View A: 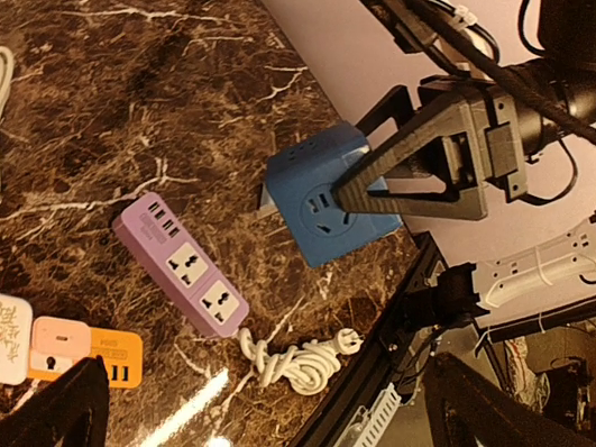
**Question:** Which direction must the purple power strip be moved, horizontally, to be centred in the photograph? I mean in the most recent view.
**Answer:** right

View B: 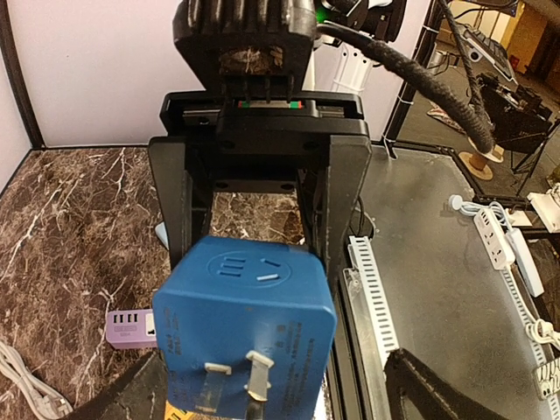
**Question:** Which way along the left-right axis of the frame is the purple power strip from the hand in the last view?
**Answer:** left

